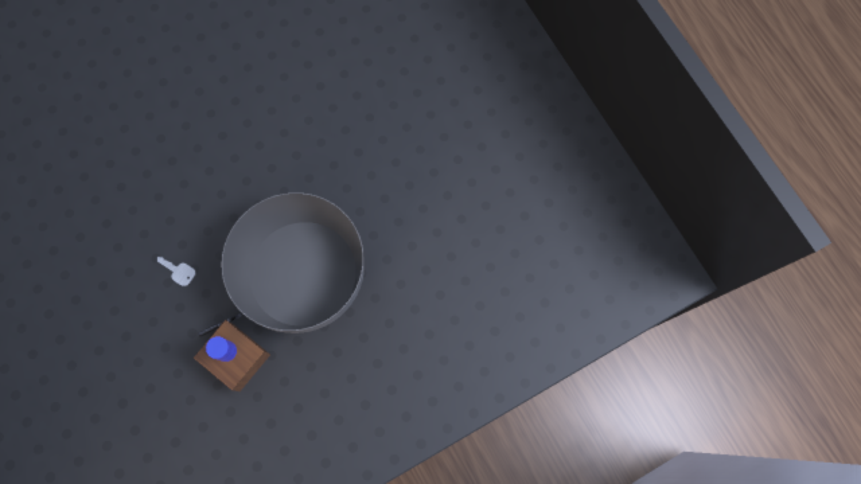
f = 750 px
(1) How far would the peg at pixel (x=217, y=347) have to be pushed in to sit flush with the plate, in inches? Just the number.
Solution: 1.7
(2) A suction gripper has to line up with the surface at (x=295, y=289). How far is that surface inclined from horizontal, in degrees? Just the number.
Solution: 0
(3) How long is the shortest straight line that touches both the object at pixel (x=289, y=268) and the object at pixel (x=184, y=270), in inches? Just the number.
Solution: 2.7
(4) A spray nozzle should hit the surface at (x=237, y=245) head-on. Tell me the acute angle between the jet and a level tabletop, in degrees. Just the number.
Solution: 8
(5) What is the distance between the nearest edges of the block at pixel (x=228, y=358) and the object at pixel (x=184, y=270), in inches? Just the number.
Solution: 3.3
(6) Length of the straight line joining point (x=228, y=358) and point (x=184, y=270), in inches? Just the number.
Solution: 6.2
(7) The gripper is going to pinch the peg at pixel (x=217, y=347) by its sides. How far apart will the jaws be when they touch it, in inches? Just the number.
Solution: 1.0
